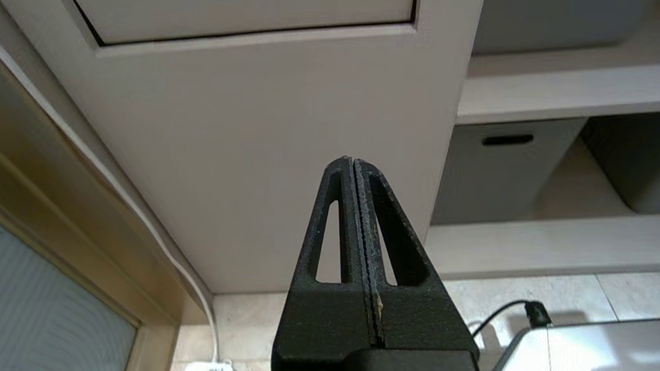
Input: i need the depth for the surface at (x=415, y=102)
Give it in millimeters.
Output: about 404 millimeters
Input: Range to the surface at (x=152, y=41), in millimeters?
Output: about 347 millimeters
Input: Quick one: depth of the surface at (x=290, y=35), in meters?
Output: about 0.339 meters
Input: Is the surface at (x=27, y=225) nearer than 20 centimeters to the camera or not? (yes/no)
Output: no
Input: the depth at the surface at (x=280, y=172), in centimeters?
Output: about 47.8 centimeters
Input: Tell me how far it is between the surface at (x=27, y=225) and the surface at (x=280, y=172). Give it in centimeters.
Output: about 28.8 centimeters
